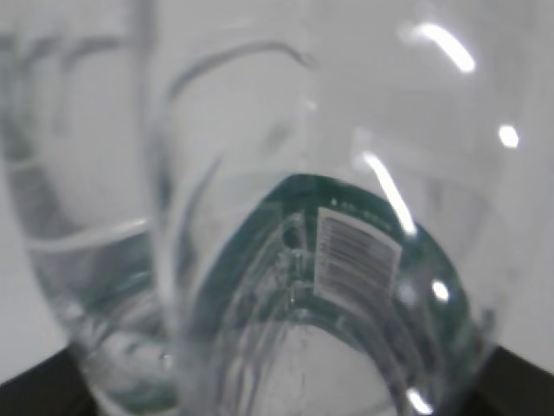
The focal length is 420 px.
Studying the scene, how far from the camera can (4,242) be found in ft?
0.94

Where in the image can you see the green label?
(363, 261)

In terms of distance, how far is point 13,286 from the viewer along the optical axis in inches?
11.71

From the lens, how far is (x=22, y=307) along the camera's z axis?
0.31 metres

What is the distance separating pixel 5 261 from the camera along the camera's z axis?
0.950ft
